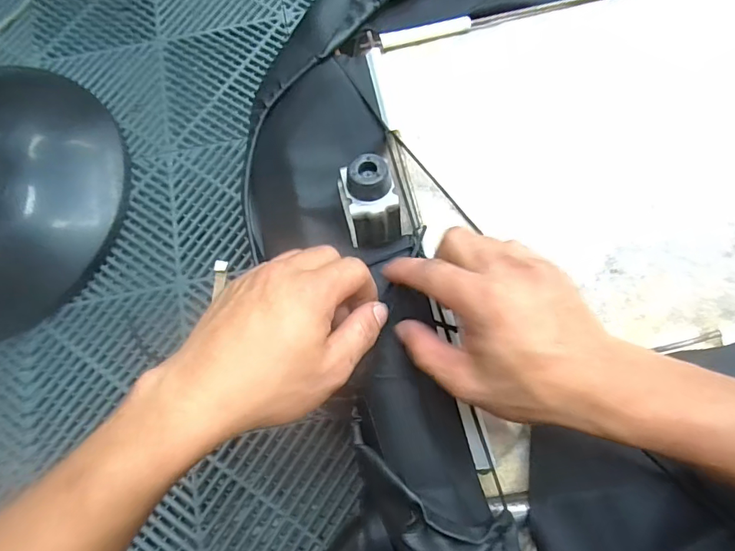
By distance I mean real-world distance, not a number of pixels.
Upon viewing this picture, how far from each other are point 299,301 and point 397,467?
0.135 m

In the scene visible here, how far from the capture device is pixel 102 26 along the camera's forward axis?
722mm

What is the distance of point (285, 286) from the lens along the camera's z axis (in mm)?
251

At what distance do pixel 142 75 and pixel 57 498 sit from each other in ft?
2.160

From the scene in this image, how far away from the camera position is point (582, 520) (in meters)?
0.301

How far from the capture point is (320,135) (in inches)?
14.60

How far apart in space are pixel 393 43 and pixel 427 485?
1.126ft

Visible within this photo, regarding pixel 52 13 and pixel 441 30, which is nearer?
pixel 441 30

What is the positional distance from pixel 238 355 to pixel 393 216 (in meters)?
0.147

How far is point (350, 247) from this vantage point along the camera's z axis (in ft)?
1.143

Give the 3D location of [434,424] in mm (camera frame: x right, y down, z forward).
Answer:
(45, 100, 315)

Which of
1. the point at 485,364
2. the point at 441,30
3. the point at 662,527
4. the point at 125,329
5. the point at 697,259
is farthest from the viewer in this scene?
the point at 125,329

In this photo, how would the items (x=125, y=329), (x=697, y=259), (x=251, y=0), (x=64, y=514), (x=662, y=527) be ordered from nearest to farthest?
(x=64, y=514)
(x=662, y=527)
(x=697, y=259)
(x=125, y=329)
(x=251, y=0)

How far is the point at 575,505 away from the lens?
30.4 centimetres

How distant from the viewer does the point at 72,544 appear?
0.205 meters

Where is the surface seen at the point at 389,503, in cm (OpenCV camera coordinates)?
(1.4, 14.5, 29.9)

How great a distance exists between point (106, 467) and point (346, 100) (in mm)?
297

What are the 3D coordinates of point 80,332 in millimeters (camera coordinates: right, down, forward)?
(-363, 72, 594)

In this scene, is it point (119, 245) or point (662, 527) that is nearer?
point (662, 527)

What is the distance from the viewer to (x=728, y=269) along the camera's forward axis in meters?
0.365

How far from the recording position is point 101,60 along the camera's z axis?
2.320ft

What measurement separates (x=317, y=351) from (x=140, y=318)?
0.442 m

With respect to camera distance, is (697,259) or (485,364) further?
(697,259)
